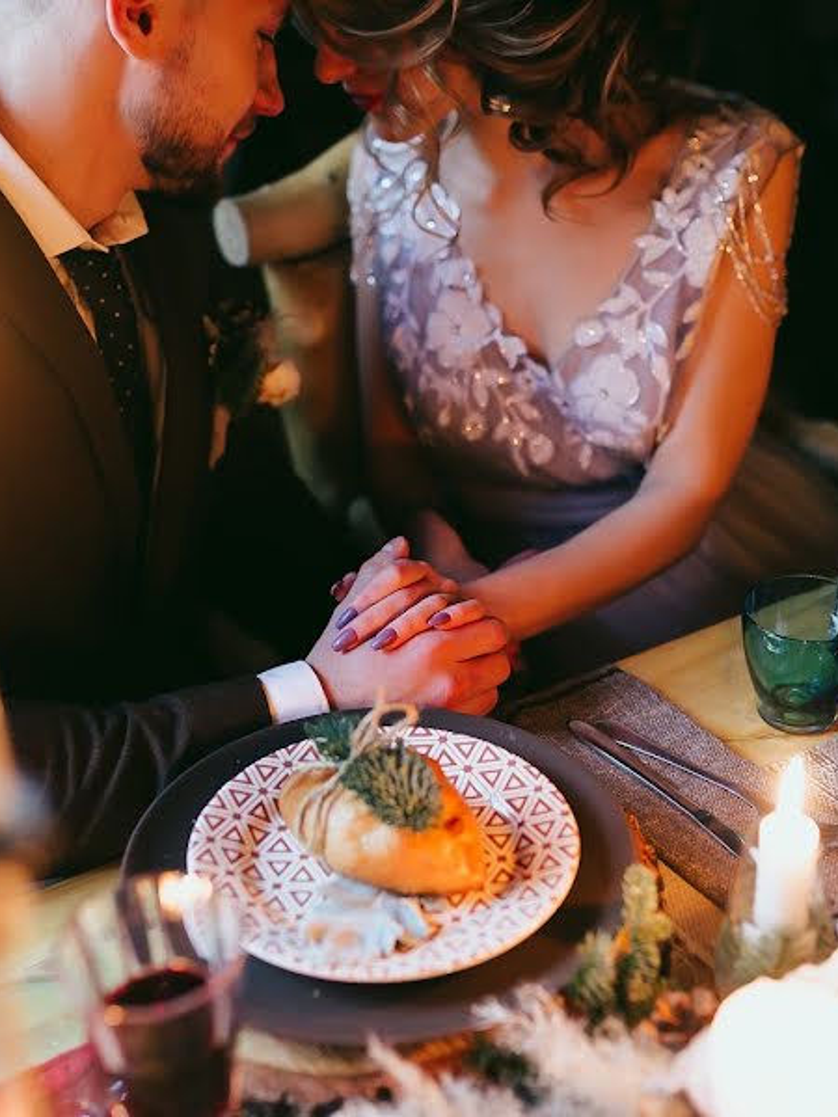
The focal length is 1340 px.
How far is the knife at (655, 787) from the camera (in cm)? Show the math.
Edges: (571, 720), (742, 847)
Real size across the view ≈ 19.5 cm
Size in the image = √((742 - 571)² + (847 - 720)²) = 213 px
Distance from the camera = focal length · real size / size in the image = 1340 · 19.5 / 213 = 122.7 cm
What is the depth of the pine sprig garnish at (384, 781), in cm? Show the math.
Edges: (338, 778), (440, 778)
Real size across the view ≈ 7.9 cm
Size in the image = 440 - 338 = 102 px
Distance from the camera = focal length · real size / size in the image = 1340 · 7.9 / 102 = 103.8 cm
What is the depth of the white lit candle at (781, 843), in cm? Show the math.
Edges: (791, 756), (785, 931)
Real size across the view ≈ 11.9 cm
Size in the image = √((791 - 785)² + (931 - 756)²) = 175 px
Distance from the camera = focal length · real size / size in the image = 1340 · 11.9 / 175 = 91.1 cm
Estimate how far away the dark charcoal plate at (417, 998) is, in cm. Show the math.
Edges: (122, 874), (629, 829)
Real size across the view ≈ 38.2 cm
Size in the image = √((629 - 122)² + (874 - 829)²) = 509 px
Distance from the camera = focal length · real size / size in the image = 1340 · 38.2 / 509 = 100.6 cm
